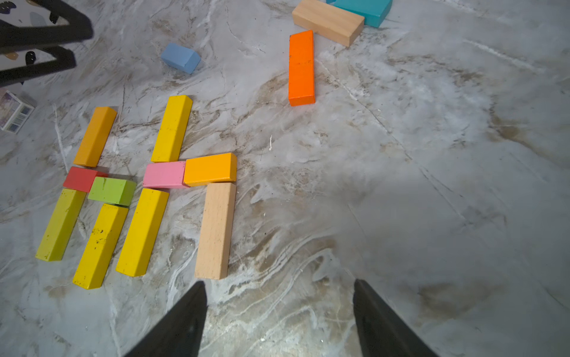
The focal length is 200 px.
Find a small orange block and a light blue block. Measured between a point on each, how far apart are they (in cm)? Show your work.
Small orange block: at (301, 52), depth ≈ 23.6 cm
Light blue block: at (177, 56), depth ≈ 29.8 cm
Difference across the image ≈ 18.2 cm
Depth difference = 29.8 − 23.6 = 6.2 cm
Distance = √(difference across the image² + depth difference²) = √(18.2² + 6.2²) = 19.2 cm
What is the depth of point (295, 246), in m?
0.193
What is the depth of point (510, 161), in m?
0.165
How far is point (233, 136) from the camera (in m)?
0.248
